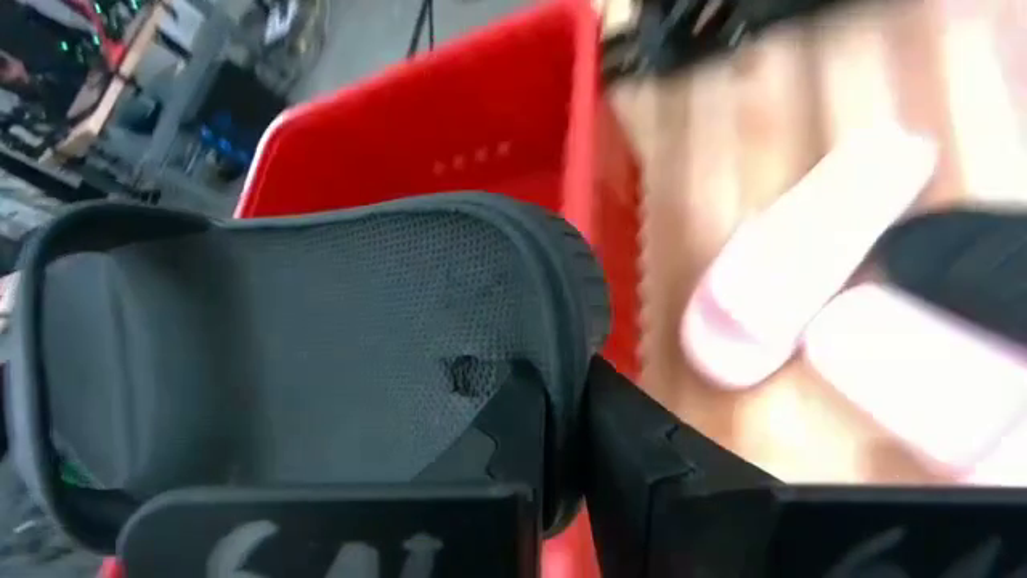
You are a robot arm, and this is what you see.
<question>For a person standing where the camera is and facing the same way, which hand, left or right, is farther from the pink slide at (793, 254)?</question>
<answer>Left.</answer>
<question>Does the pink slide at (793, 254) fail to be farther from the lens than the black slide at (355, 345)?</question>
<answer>No.</answer>
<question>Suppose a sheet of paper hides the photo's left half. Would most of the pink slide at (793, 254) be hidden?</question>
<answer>No.</answer>
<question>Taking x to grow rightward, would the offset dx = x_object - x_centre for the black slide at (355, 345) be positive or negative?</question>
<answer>Negative.</answer>
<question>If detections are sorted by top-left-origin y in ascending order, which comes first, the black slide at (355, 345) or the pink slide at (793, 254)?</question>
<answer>The pink slide.</answer>
